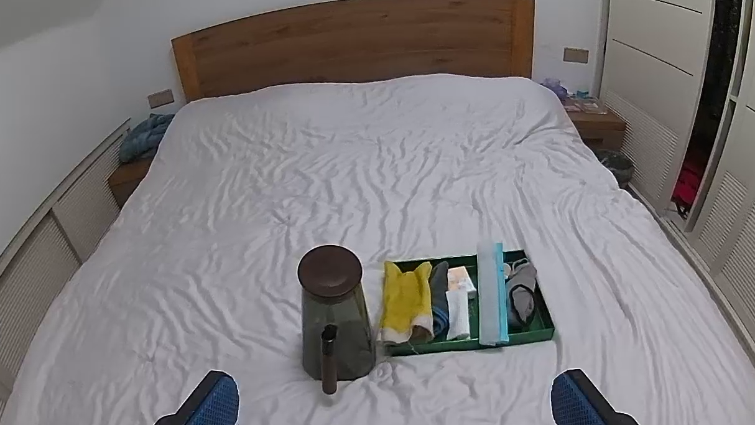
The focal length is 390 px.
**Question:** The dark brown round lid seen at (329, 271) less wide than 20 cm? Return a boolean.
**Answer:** True

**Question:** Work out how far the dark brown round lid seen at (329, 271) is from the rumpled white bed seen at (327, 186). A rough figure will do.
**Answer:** 62 cm

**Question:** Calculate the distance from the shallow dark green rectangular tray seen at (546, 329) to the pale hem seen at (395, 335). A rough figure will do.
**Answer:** 27 cm

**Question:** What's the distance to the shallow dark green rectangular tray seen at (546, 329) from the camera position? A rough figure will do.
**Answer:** 64 cm

